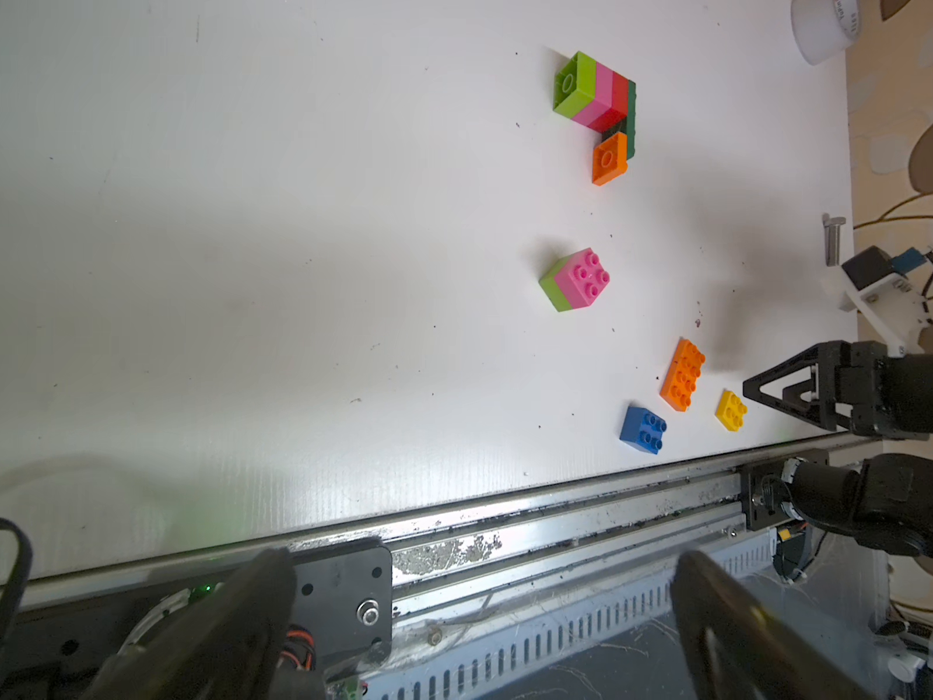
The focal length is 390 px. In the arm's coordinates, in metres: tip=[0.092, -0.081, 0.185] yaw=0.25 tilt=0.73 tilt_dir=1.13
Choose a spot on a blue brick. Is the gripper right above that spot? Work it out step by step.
Blue brick: pixel (642, 431)
Going straight down, the gripper lands at: (343, 452)
Gap right in the picture ≈ 0.253 m
Gap up in the picture ≈ -0.001 m
Picture right, in the arm's axes = (cos(yaw), sin(yaw)) = (cos(0.25), sin(0.25)) = (0.969, 0.247)
Picture up, in the arm's axes = (-sin(yaw), cos(yaw)) = (-0.247, 0.969)
Move = gap right * picture right + gap up * picture up = 0.253 * (0.969, 0.247) + (-0.001) * (-0.247, 0.969) = (0.245, 0.062) m
Target = tip + move = (0.092, -0.081) + (0.245, 0.062) = (0.337, -0.019) m
Distance to move = sqrt(0.245^2 + 0.062^2) = 0.253 m
Lined up (within 0.02 m)? 0.253 >= 0.02, so no
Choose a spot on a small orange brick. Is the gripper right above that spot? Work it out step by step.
Small orange brick: pixel (610, 154)
Going straight down, the gripper lands at: (343, 452)
Gap right in the picture ≈ 0.213 m
Gap up in the picture ≈ 0.226 m
Picture right, in the arm's axes = (cos(yaw), sin(yaw)) = (cos(0.25), sin(0.25)) = (0.969, 0.247)
Picture up, in the arm's axes = (-sin(yaw), cos(yaw)) = (-0.247, 0.969)
Move = gap right * picture right + gap up * picture up = 0.213 * (0.969, 0.247) + 0.226 * (-0.247, 0.969) = (0.151, 0.272) m
Target = tip + move = (0.092, -0.081) + (0.151, 0.272) = (0.243, 0.191) m
Distance to move = sqrt(0.151^2 + 0.272^2) = 0.311 m
Lined up (within 0.02 m)? 0.311 >= 0.02, so no
